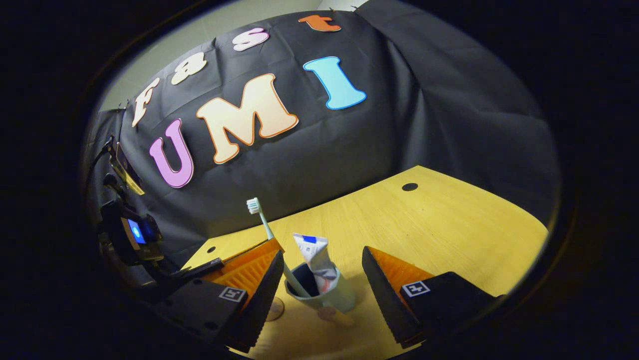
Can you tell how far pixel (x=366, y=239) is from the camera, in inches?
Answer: Approximately 13.1 inches.
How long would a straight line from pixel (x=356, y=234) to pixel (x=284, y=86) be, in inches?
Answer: Around 23.6 inches.
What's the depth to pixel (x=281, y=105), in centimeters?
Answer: It's roughly 49.3 centimeters from the lens.
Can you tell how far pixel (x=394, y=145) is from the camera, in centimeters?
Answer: I'd estimate 57.6 centimeters.
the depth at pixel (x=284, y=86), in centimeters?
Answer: Estimated at 47.8 centimeters.
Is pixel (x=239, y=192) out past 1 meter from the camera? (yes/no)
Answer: No
